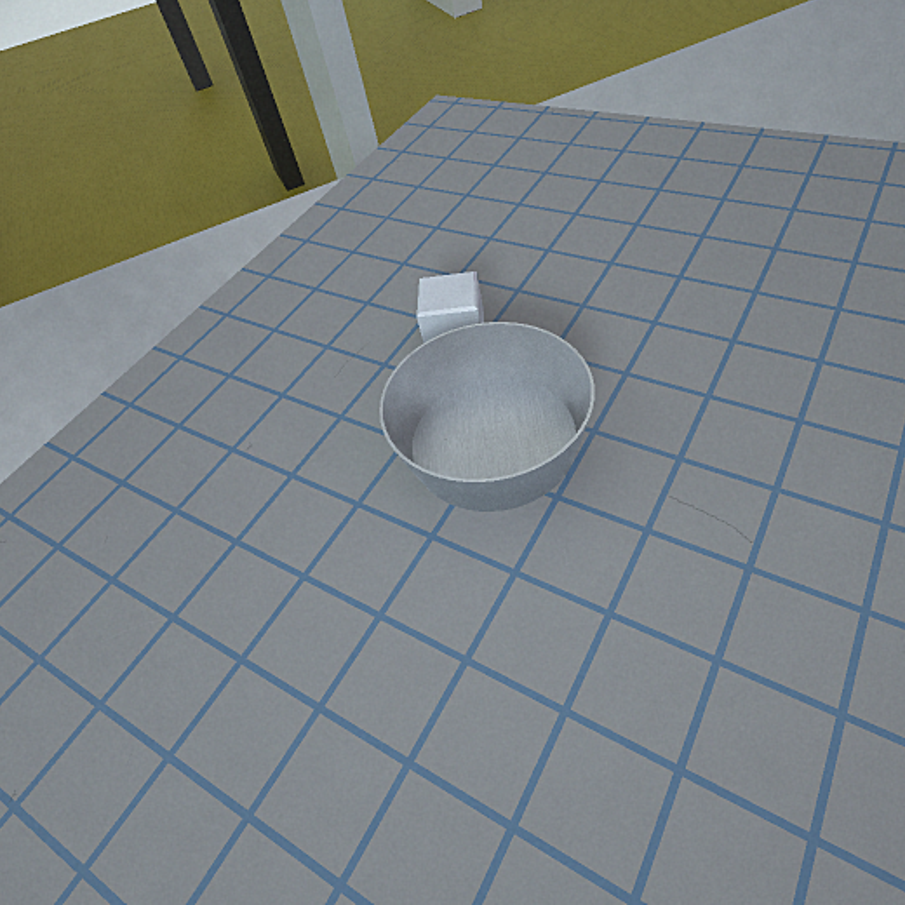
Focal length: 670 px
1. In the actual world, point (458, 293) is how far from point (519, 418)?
66 millimeters
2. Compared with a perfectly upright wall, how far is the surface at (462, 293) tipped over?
90 degrees
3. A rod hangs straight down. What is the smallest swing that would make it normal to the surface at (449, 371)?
76 degrees
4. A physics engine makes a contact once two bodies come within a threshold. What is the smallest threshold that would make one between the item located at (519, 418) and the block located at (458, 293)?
13 millimeters
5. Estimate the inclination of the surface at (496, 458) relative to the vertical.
90 degrees
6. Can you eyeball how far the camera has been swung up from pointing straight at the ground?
39 degrees
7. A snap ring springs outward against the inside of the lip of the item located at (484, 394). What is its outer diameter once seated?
81 millimeters
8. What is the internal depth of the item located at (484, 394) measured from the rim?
27 millimeters
